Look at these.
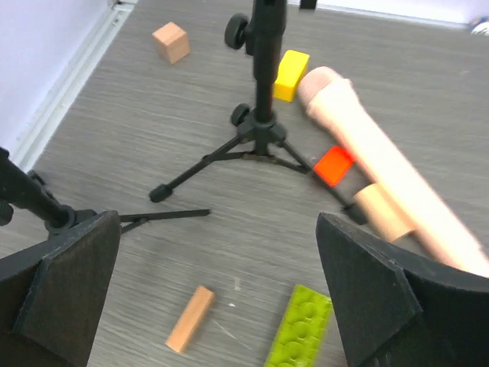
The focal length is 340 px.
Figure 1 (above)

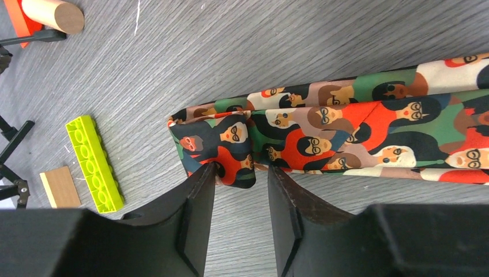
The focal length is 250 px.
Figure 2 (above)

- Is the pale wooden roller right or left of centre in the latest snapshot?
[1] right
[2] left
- 2
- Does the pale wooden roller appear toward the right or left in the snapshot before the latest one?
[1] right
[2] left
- 1
